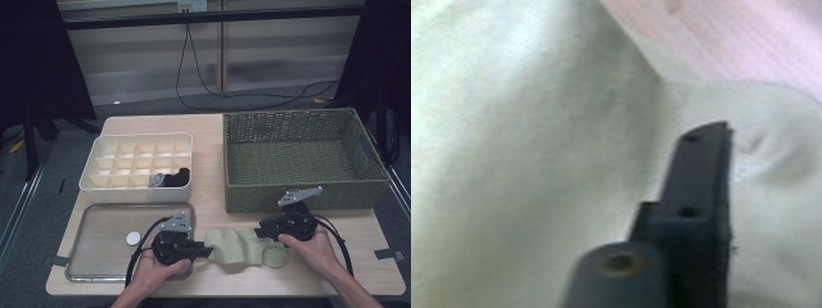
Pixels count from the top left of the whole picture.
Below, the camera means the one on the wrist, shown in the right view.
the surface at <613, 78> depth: 14 centimetres
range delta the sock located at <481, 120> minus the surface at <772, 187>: 3 centimetres
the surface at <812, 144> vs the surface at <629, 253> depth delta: 4 centimetres
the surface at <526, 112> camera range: 14 centimetres
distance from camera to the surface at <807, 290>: 9 centimetres
